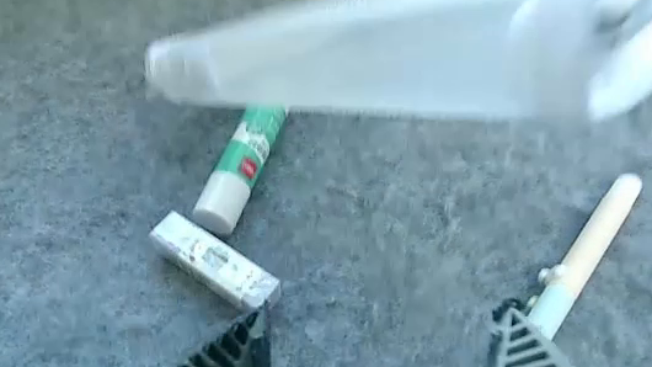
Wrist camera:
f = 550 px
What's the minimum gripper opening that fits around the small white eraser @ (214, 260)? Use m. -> roughly 0.019 m
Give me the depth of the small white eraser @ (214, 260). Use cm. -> roughly 24.0 cm
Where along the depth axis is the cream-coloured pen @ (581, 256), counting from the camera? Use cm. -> roughly 23.9 cm
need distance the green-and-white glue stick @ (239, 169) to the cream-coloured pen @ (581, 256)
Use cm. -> roughly 15.5 cm
